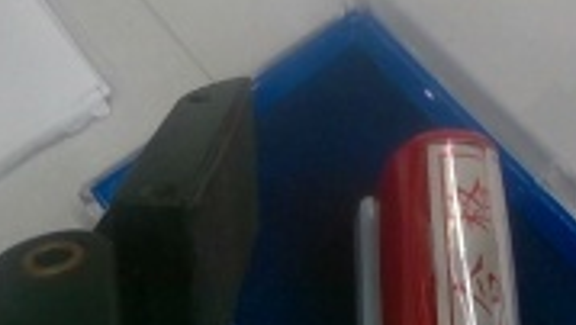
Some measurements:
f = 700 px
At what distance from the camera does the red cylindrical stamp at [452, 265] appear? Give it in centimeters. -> 12.3cm or so.
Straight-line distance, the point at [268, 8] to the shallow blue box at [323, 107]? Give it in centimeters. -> Best guess: 4.6cm.
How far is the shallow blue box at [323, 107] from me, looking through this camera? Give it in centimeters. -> Around 17.3cm.
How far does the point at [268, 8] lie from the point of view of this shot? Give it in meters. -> 0.202m.
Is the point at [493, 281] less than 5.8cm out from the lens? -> No.
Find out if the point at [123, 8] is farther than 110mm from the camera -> Yes.
